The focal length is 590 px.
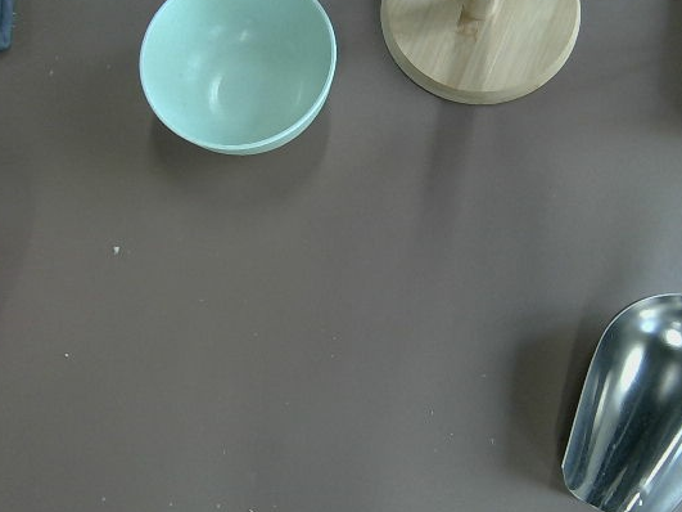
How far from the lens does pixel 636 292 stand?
0.41 m

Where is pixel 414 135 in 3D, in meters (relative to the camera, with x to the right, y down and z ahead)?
(0.055, -0.090, 0.441)

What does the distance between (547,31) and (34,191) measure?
1.329ft

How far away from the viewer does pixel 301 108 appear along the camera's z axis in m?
0.43

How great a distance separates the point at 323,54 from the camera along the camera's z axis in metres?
0.41

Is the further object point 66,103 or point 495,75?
point 66,103

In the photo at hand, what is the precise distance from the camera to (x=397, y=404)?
405 millimetres

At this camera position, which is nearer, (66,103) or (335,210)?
(335,210)

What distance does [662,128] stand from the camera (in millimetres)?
428

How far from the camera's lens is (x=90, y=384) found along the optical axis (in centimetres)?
42.3

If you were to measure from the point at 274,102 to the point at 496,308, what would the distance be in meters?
0.22

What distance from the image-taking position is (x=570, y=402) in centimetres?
39.7

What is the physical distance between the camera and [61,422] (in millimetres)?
420

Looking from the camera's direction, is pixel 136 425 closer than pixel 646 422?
No

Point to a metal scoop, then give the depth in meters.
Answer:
(660,403), 0.372 meters

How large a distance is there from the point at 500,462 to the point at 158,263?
276mm

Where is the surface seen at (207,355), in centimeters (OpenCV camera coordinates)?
(-9.4, 7.0, 42.1)

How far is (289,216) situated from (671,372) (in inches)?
10.83
